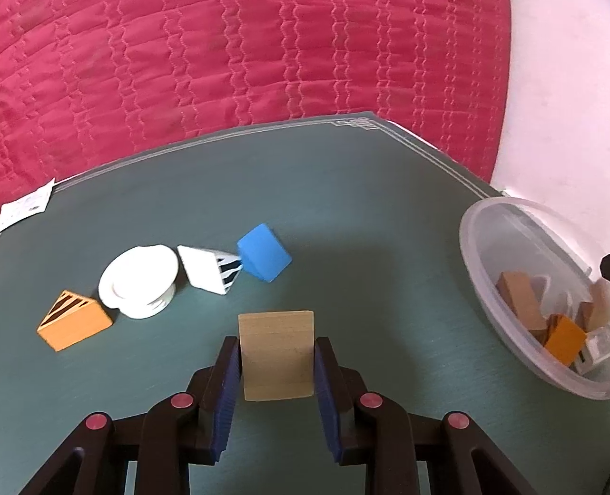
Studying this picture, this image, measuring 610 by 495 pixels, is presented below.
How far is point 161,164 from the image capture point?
0.394 meters

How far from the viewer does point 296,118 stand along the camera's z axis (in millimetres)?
533

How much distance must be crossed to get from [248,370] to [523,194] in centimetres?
99.4

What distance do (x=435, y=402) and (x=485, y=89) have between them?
0.822 m

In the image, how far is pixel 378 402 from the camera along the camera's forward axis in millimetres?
75

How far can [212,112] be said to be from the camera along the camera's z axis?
0.472 m

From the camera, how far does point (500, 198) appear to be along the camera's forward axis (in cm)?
25.6

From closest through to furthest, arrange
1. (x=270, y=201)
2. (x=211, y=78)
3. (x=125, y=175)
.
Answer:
(x=270, y=201) < (x=125, y=175) < (x=211, y=78)

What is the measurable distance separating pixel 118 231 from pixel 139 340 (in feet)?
0.507

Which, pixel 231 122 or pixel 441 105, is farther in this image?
pixel 441 105

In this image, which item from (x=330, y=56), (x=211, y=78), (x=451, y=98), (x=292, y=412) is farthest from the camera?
(x=451, y=98)

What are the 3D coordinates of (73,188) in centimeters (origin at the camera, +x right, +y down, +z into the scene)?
(-38.3, -10.9, 36.9)

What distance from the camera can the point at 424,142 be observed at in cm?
44.9

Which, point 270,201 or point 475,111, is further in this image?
point 475,111

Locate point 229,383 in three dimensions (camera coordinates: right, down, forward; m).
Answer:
(-0.025, 0.046, 0.089)

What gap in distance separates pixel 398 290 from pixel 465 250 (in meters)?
0.061

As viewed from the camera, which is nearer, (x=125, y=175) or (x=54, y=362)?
(x=54, y=362)

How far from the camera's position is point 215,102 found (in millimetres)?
463

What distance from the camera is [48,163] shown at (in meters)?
0.380

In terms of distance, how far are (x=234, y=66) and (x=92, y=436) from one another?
1.779 ft

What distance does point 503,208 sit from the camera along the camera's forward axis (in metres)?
0.253

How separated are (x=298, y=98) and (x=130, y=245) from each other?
16.40 inches

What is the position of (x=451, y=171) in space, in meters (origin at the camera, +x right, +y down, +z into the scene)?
(0.209, -0.110, 0.370)
